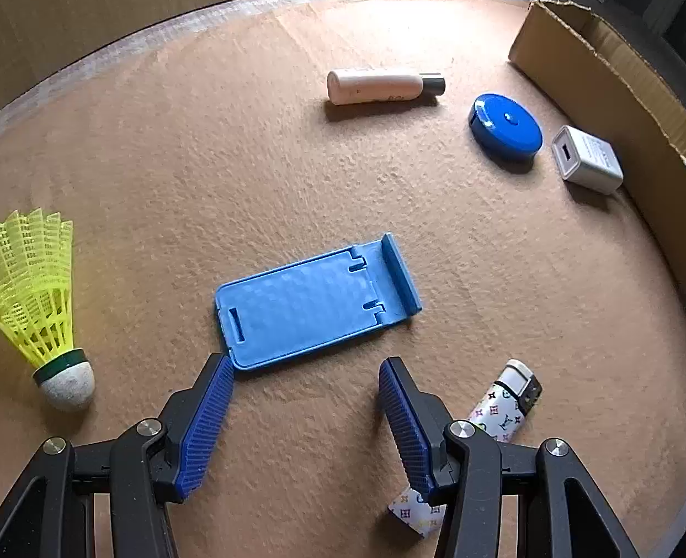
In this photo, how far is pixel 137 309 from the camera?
126 millimetres

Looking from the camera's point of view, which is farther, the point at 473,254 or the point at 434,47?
the point at 434,47

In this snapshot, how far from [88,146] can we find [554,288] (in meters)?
0.276

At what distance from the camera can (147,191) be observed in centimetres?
14.4

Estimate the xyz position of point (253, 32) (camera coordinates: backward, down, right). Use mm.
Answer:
(-195, -182, -61)

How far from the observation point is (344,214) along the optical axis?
0.497 feet

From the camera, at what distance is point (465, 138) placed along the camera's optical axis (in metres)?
0.178

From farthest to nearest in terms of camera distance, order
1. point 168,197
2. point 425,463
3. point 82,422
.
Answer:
1. point 168,197
2. point 82,422
3. point 425,463

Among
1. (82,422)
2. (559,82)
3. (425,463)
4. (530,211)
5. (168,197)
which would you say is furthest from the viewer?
(559,82)

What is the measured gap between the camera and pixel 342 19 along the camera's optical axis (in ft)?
0.689

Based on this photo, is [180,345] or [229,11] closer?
[180,345]

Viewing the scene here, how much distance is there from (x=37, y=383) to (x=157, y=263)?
76 millimetres

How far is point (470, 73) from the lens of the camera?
0.203 metres

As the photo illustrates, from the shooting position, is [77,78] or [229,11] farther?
[229,11]

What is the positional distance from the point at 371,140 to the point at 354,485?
16.2cm

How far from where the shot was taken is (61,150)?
0.482ft

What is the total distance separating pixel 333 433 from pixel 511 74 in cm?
27.9

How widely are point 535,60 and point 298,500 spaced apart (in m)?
0.321

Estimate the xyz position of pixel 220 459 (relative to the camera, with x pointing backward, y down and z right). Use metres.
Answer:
(-0.112, 0.070, -0.046)

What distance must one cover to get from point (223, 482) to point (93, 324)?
0.291 ft

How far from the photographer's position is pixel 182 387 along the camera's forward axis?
0.389 feet

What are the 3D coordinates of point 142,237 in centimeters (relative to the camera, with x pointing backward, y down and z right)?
(-13.6, -1.9, -9.2)

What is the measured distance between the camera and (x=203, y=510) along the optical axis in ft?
0.339
